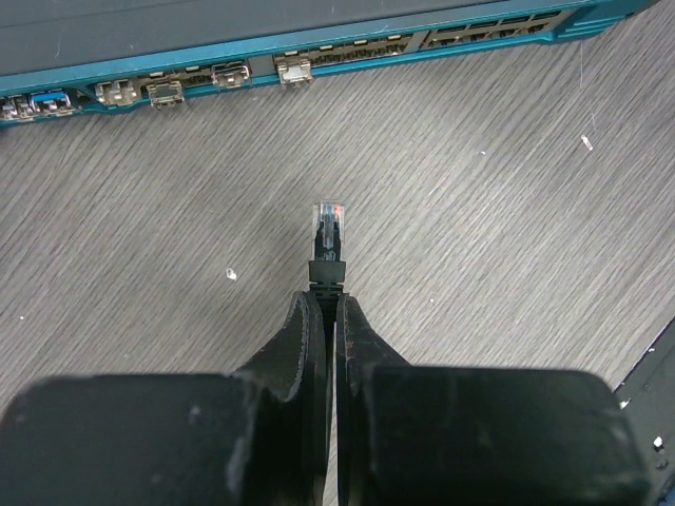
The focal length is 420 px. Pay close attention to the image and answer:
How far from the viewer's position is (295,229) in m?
0.195

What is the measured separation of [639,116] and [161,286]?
250 millimetres

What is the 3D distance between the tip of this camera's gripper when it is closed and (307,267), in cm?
5.0

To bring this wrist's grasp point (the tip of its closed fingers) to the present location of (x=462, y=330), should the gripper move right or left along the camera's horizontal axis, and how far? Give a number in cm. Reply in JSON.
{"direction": "right", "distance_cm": 6.5}

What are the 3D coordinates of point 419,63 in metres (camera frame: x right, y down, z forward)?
(0.038, -0.091, 0.196)

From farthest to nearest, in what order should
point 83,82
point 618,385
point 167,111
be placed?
1. point 618,385
2. point 167,111
3. point 83,82

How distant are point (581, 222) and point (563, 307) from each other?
0.044 meters

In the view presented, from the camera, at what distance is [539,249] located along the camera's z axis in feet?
0.675

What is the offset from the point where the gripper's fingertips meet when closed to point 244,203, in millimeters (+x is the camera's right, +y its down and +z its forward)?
(-40, -42, 43)

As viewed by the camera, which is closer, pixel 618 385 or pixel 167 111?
pixel 167 111

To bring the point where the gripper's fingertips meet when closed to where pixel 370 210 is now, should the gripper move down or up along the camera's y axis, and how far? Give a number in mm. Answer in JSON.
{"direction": "up", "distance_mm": 40}

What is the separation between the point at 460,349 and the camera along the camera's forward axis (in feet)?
0.672

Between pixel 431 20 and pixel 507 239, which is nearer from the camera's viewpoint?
pixel 431 20

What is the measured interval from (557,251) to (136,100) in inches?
8.21

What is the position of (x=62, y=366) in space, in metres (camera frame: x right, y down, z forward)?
(-0.127, 0.051, 0.188)

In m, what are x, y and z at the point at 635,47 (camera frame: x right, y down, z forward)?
(0.149, -0.104, 0.205)

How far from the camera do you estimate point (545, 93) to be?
7.96 inches

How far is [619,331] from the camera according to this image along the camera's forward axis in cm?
21.2

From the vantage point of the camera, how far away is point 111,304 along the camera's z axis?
0.189m

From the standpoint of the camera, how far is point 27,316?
186 millimetres

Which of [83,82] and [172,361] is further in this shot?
[172,361]

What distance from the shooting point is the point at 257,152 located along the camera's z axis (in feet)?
0.628

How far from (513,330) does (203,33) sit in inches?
7.45

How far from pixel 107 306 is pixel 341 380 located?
155mm

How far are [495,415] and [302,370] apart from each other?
0.172ft

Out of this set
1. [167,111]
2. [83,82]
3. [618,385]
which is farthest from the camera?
[618,385]

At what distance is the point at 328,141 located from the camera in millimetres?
194
